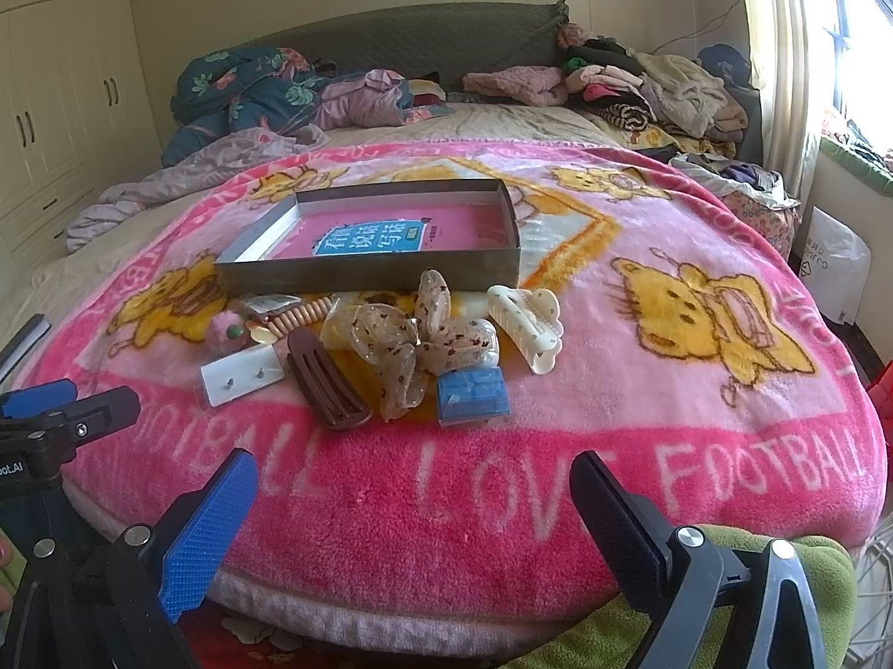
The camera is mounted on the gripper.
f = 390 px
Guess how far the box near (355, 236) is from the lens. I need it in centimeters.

44.0 centimeters

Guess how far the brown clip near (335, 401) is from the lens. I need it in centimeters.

25.4 centimeters

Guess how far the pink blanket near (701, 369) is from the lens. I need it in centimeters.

24.0 centimeters

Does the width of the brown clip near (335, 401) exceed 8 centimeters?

no

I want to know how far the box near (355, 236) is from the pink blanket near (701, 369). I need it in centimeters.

38.4 centimeters

